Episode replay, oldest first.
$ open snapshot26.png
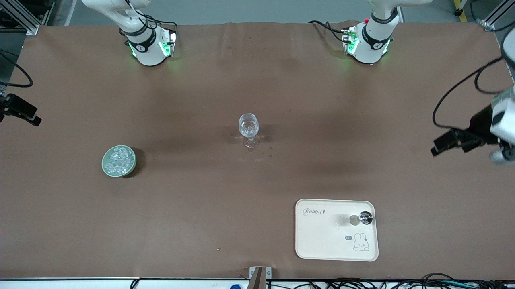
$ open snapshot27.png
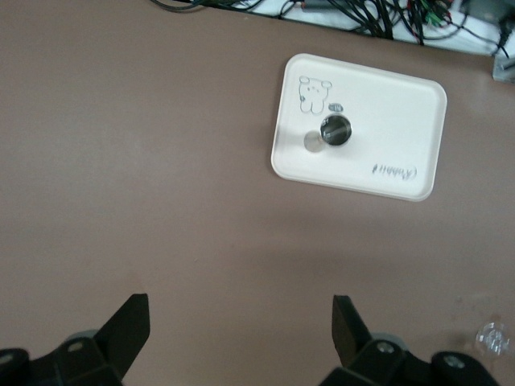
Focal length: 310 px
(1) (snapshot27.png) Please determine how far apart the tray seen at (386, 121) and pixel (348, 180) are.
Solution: That's roughly 13.2 cm.
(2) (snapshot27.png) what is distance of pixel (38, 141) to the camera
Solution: Around 51.3 cm.
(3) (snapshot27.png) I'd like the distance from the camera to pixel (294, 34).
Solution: About 55.3 cm from the camera.
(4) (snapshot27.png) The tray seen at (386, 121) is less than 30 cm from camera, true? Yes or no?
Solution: No
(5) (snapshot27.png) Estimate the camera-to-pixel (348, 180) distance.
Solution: It's 56.7 cm away.
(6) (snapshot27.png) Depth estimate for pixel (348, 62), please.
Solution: About 56.4 cm from the camera.
